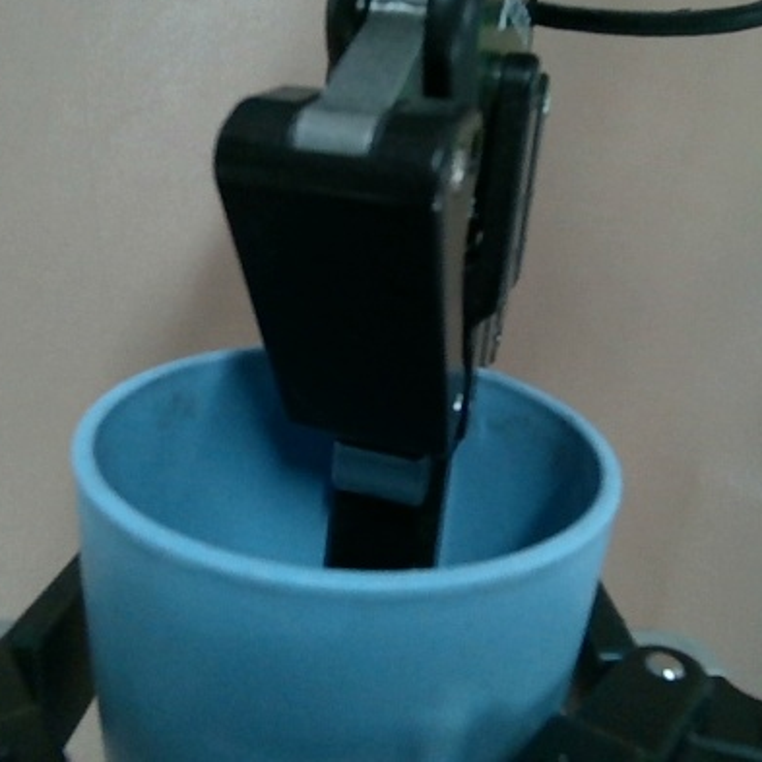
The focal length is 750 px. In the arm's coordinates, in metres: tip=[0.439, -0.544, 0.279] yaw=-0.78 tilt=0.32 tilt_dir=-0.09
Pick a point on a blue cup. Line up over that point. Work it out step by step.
Blue cup: pixel (334, 646)
Spot straight below the gripper: (333, 589)
Gap right in the image ≈ -0.015 m
Gap up in the image ≈ 0.015 m, ignoring height (the point only appears below the landing spot because of the viewpoint)
Image right, in the arm's axes = (cos(yaw), sin(yaw)) = (cos(-0.78), sin(-0.78)) = (0.711, -0.703)
Image up, in the arm's axes = (-sin(yaw), cos(yaw)) = (0.703, 0.711)
Move = gap right × image right + gap up × image up = -0.015 × (0.711, -0.703) + 0.015 × (0.703, 0.711) = (0.000, 0.021) m
New position = tip + move = (0.439, -0.544) + (0.000, 0.021) = (0.439, -0.523) m
Distance to move = √(0.000² + 0.021²) = 0.021 m
Lined up to begin with (within 0.02 m)? 0.021 ≥ 0.02, so no
